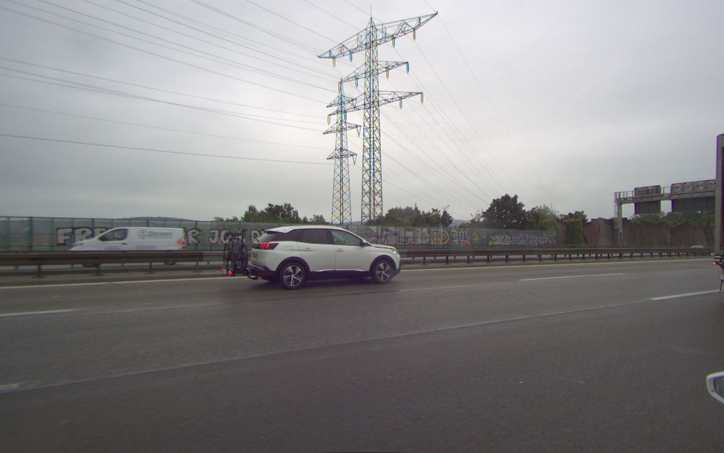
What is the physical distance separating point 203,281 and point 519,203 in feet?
184

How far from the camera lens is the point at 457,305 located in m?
7.62

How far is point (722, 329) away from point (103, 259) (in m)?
14.1

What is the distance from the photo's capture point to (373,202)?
67.7 meters

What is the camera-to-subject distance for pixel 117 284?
953cm

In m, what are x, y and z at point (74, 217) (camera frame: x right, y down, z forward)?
(-20.75, -0.82, 26.57)

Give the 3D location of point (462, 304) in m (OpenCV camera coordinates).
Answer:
(2.03, 1.50, 7.71)

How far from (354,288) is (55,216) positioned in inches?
1071

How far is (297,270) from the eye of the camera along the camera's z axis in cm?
944

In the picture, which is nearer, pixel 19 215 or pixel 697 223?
pixel 697 223

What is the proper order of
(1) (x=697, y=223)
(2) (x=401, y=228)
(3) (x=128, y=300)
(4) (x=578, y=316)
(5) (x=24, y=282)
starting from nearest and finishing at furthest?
1. (4) (x=578, y=316)
2. (3) (x=128, y=300)
3. (1) (x=697, y=223)
4. (5) (x=24, y=282)
5. (2) (x=401, y=228)

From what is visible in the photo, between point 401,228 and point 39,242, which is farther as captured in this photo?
point 401,228

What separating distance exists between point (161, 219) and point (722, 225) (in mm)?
31790

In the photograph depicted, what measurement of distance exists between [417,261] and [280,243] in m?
9.27

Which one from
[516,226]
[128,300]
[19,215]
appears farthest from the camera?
[516,226]

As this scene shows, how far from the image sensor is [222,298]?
327 inches

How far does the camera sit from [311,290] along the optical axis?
9272 mm

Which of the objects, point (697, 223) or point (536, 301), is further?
point (697, 223)

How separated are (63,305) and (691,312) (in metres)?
12.1

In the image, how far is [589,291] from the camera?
9.71 meters

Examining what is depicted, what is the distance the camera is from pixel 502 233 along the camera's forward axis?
47753 mm

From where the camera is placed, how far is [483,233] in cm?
4625

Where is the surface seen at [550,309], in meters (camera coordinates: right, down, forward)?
(3.66, 1.52, 7.33)
